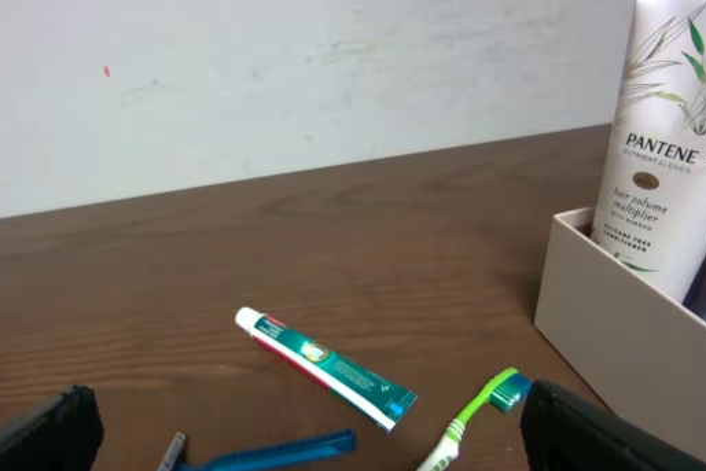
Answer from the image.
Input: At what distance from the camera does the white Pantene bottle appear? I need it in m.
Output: Around 0.212 metres.
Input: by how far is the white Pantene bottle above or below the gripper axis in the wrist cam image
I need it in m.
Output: You need 0.002 metres up.
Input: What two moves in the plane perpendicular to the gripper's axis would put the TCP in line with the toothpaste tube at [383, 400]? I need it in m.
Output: It's 0.052 metres right and 0.133 metres down.
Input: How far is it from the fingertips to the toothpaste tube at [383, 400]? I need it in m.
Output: 0.196 metres in a straight line.
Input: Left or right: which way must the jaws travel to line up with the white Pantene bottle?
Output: Right.
